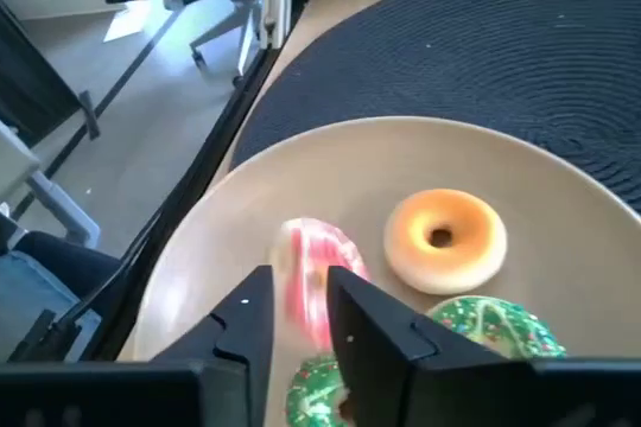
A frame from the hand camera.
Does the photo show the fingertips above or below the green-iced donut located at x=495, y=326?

The fingertips appear above the green-iced donut located at x=495, y=326 in the photo.

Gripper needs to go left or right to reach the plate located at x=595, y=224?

The answer is right.

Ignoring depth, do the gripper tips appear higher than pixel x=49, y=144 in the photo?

No.

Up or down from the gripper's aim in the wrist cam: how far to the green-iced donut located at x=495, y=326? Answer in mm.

Move 25 mm down.

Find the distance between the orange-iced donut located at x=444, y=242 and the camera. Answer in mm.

Its depth is about 156 mm.

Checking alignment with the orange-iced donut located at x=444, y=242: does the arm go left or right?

Looks like right.

